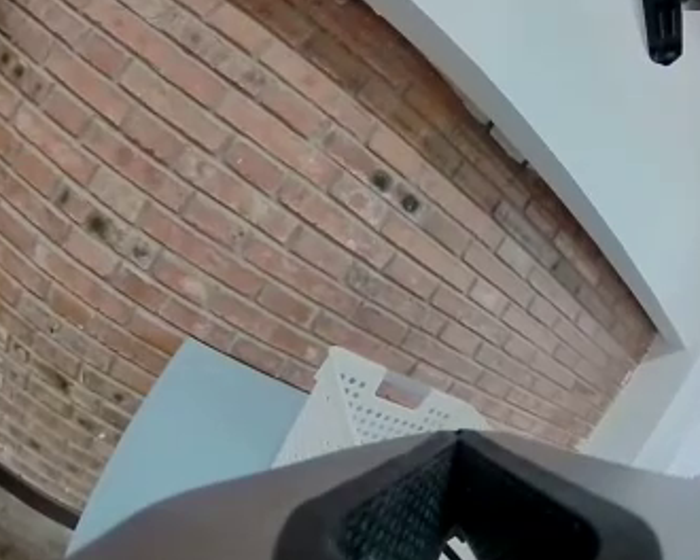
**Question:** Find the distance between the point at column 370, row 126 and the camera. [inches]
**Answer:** 22.4

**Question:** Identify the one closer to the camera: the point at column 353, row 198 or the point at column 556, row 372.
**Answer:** point at column 353, row 198

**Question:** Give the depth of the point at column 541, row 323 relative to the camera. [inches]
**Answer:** 28.8

